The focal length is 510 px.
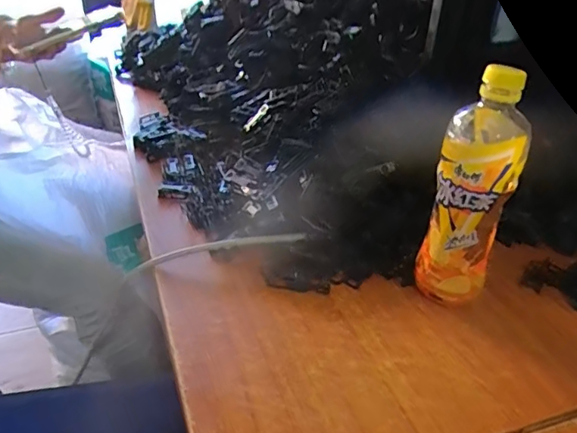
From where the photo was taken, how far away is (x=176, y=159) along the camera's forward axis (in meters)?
0.71

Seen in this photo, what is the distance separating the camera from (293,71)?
2.496 feet

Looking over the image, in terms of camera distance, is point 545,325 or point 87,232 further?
point 87,232

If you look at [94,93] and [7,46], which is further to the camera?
[94,93]

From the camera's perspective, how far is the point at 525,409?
1.320 ft

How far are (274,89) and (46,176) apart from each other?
0.38m

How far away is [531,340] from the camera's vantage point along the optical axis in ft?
1.56

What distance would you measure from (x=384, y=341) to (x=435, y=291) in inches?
2.99

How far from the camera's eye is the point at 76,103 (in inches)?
62.02

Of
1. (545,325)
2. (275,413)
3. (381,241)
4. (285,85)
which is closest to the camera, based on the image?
(275,413)

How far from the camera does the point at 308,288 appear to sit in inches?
20.35

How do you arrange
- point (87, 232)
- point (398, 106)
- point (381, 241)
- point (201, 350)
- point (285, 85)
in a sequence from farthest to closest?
point (87, 232) → point (285, 85) → point (398, 106) → point (381, 241) → point (201, 350)

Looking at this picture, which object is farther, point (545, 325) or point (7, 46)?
point (7, 46)

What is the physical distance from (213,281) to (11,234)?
46.5cm

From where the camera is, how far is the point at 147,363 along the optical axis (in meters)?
0.84

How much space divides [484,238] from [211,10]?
2.637ft

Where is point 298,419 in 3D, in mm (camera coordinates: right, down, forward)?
(8, 154, 391)

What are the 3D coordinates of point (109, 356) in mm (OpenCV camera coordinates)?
(-287, 225, 825)

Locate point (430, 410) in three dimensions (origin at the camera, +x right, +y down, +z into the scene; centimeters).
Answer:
(11.0, 15.0, 39.7)

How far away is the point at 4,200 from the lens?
82.6 cm

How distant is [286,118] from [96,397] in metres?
0.49

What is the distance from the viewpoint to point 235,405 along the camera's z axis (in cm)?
40.0

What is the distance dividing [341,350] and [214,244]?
0.588ft
